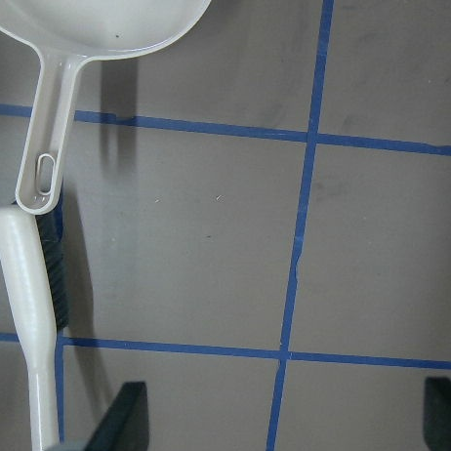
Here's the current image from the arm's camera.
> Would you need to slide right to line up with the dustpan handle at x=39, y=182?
No
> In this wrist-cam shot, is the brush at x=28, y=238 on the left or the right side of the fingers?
left
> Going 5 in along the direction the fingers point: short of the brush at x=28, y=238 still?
Yes
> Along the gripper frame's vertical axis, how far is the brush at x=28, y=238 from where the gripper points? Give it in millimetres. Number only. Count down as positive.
-25
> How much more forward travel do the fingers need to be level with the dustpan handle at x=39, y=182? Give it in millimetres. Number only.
213
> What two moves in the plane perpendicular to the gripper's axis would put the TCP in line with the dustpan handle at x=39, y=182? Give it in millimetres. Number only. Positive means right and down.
-184, -75
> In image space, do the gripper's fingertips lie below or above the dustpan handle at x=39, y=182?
Below
